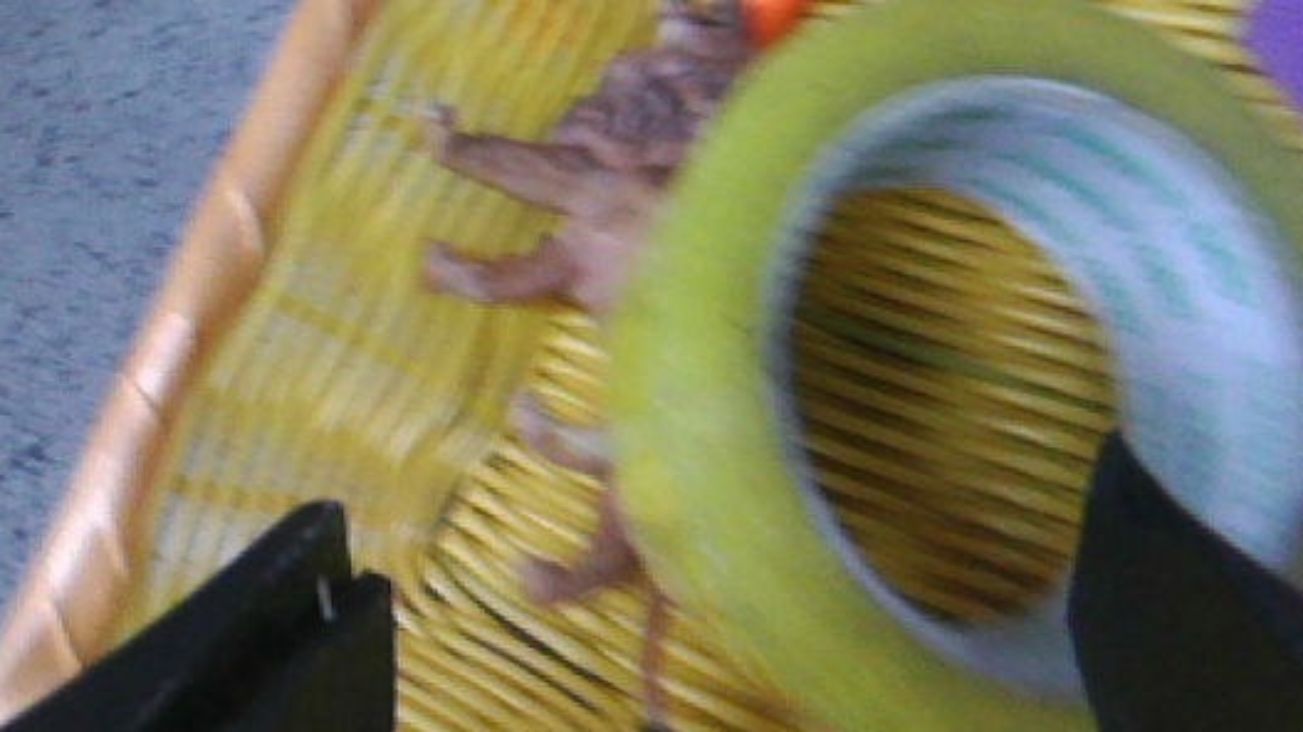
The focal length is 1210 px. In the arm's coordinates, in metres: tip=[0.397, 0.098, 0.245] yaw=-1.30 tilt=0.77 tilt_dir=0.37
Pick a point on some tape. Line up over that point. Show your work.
Tape: pixel (733, 426)
Where the gripper would land: (762, 627)
Error right in the image ≈ -0.003 m
Error up in the image ≈ 0.025 m
Image right, in the arm's axes = (cos(yaw), sin(yaw)) = (cos(-1.30), sin(-1.30)) = (0.267, -0.964)
Image up, in the arm's axes = (-sin(yaw), cos(yaw)) = (0.964, 0.267)
Move = error right · image right + error up · image up = -0.003 · (0.267, -0.964) + 0.025 · (0.964, 0.267) = (0.023, 0.010) m
Target = tip + move = (0.397, 0.098) + (0.023, 0.010) = (0.420, 0.108) m
Length of the move = √(0.023² + 0.010²) = 0.025 m
Lined up already (within 0.02 m)? 0.025 ≥ 0.02, so no
